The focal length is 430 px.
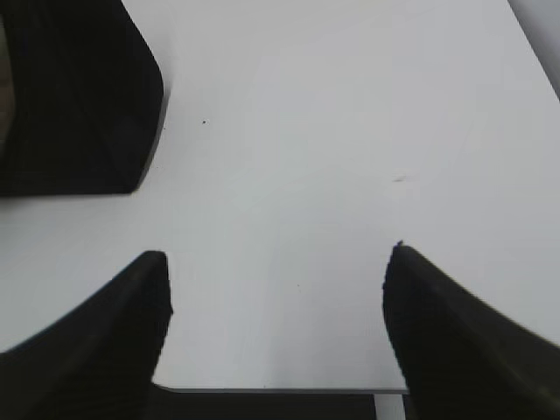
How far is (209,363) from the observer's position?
1.055 feet

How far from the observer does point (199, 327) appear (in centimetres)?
33.7

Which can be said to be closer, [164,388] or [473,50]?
[164,388]

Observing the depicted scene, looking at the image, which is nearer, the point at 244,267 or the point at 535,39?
the point at 244,267

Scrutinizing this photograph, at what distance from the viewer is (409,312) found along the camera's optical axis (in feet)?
0.338

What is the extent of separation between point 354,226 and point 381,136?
11.0cm

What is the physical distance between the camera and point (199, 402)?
0.321m

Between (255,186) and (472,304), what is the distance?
330mm

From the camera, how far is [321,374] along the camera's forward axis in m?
0.311

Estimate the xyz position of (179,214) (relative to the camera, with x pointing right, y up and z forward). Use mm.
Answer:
(-95, -19, 400)

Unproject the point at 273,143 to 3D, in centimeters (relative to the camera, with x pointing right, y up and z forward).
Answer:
(-0.9, 5.3, 44.1)

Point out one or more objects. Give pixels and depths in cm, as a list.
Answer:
- bag [73, 95]: 33.7 cm

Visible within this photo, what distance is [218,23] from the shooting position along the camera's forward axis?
0.567 m

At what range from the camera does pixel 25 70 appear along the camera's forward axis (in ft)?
1.043

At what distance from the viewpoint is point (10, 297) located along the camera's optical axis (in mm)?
366

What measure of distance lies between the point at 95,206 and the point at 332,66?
0.300 m

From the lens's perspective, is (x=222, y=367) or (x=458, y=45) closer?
(x=222, y=367)

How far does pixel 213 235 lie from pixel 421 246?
0.180 meters
